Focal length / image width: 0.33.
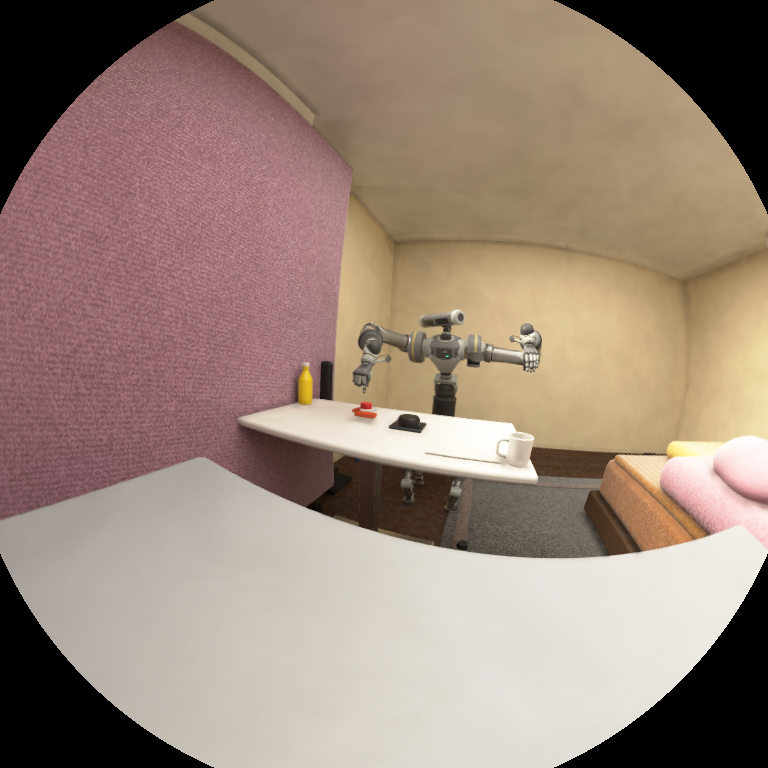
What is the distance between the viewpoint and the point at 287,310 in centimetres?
116.7

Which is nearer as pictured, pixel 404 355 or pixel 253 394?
pixel 253 394

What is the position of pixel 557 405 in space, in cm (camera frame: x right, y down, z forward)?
(222.7, 27.6, 271.5)

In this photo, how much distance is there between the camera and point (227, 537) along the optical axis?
0.208 meters

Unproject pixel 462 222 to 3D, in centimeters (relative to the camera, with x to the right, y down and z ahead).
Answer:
(92.4, -190.2, 246.3)

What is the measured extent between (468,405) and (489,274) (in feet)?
5.707

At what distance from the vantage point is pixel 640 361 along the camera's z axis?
2.170 meters

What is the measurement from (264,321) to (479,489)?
6.381 feet

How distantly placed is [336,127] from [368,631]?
224.2 centimetres

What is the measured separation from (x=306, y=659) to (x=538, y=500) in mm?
2115

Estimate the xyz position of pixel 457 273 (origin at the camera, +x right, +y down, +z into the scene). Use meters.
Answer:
(0.967, -1.454, 3.021)

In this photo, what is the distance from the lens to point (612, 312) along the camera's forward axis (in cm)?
228.6

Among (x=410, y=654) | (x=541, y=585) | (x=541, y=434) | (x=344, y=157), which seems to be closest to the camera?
(x=410, y=654)

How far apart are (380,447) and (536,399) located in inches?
111.38

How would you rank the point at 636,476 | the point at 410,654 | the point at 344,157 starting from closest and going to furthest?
the point at 410,654
the point at 636,476
the point at 344,157

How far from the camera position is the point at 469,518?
1475 mm

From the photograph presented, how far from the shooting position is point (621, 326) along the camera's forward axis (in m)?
2.252

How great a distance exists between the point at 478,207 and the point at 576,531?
3.003m

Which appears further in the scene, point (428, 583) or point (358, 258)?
point (358, 258)

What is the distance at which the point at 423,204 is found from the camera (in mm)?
2186

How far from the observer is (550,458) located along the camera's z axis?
2.458m

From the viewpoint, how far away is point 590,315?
242.7 centimetres

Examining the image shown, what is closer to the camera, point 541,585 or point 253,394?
point 541,585
